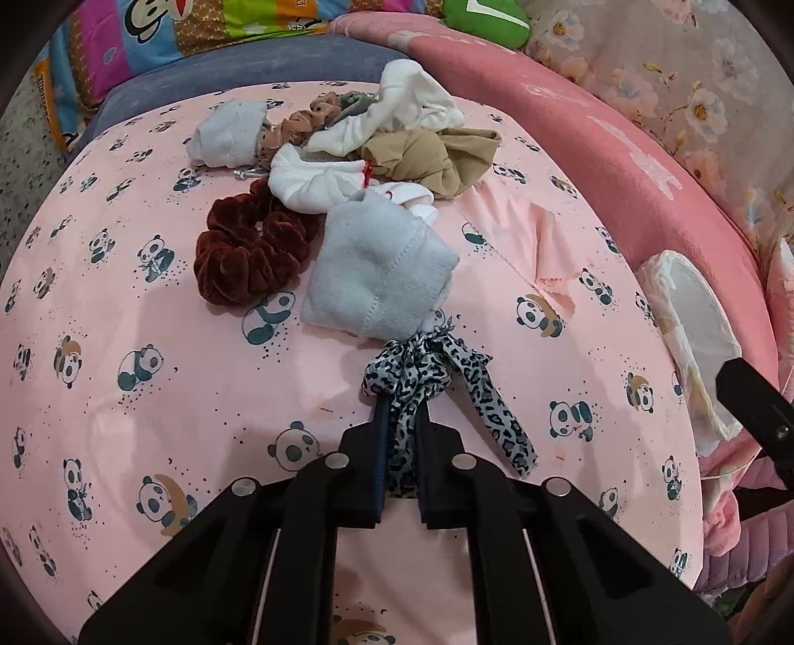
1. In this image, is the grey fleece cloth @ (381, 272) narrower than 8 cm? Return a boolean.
true
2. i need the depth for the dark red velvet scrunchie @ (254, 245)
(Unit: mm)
132 mm
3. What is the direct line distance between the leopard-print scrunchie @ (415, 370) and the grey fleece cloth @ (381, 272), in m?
0.041 m
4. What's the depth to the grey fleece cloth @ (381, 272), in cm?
11.6 cm
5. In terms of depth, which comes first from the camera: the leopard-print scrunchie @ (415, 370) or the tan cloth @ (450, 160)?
the leopard-print scrunchie
